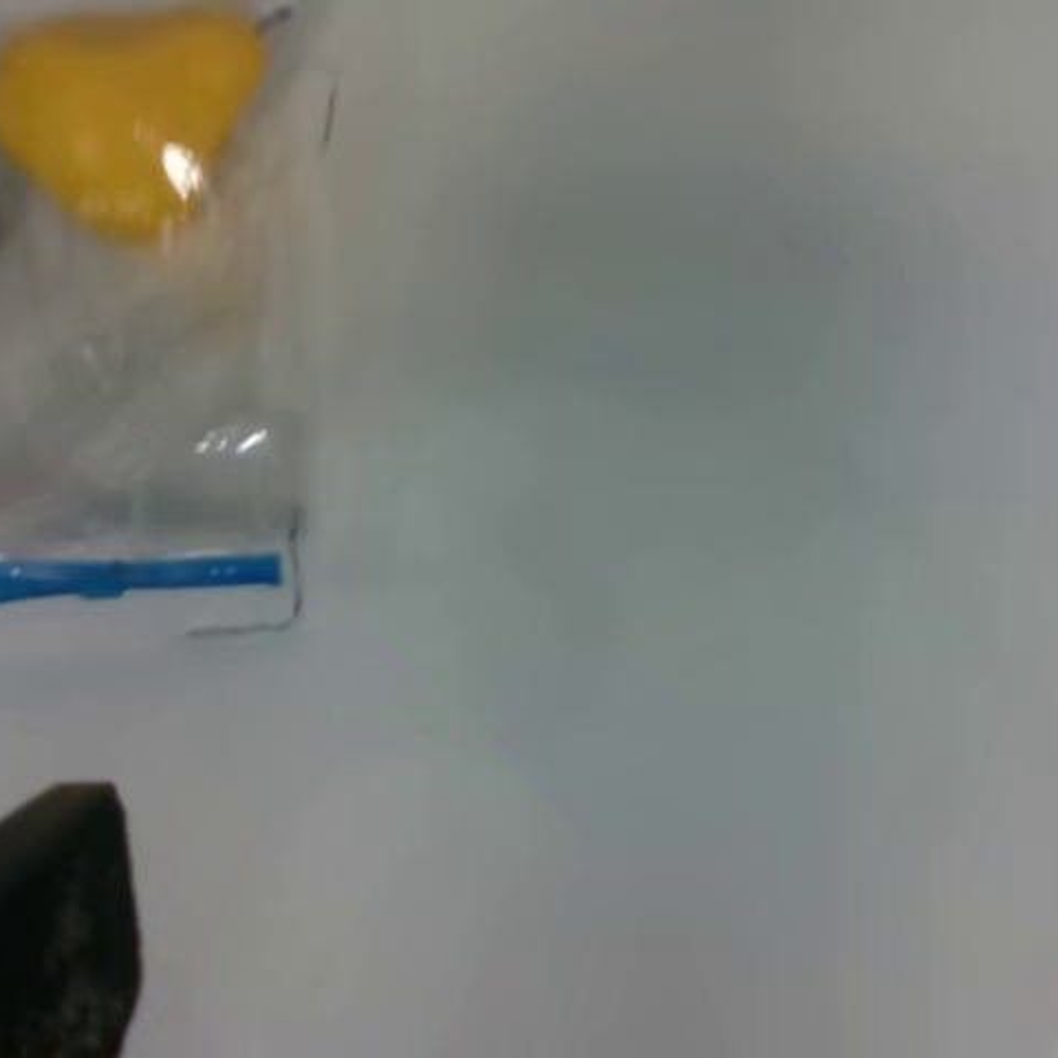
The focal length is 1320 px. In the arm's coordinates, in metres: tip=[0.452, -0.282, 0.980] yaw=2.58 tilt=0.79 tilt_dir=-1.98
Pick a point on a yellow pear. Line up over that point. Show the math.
Yellow pear: at (117, 109)
Going straight down, the gripper lands at: (756, 1017)
Offset right in the image ≈ -0.185 m
Offset up in the image ≈ 0.273 m
Image right, in the arm's axes = (cos(yaw), sin(yaw)) = (cos(2.58), sin(2.58)) = (-0.846, 0.533)
Image up, in the arm's axes = (-sin(yaw), cos(yaw)) = (-0.533, -0.846)
Move = offset right × image right + offset up × image up = -0.185 × (-0.846, 0.533) + 0.273 × (-0.533, -0.846) = (0.011, -0.330) m
Target = tip + move = (0.452, -0.282) + (0.011, -0.330) = (0.463, -0.612) m
Length of the move = √(0.011² + (-0.330)²) = 0.330 m
Lined up before moving (within 0.02 m)? 0.330 ≥ 0.02, so no
